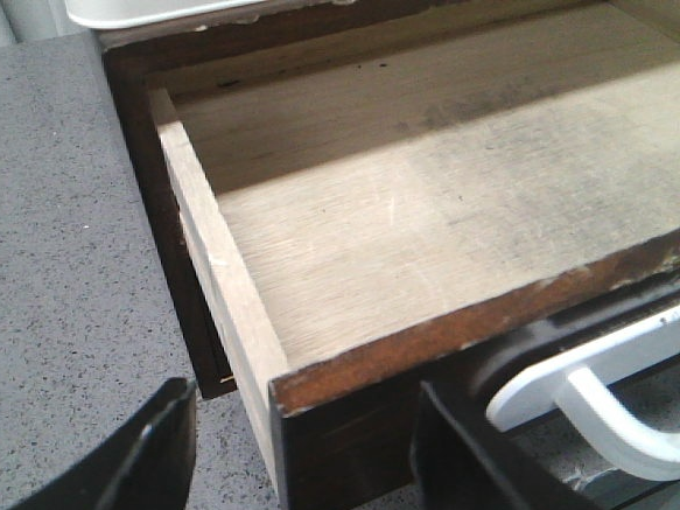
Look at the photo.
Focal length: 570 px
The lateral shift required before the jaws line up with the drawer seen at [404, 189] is 1.8 inches right.
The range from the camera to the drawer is 10.3 inches.
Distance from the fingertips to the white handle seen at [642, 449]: 2.9 inches.
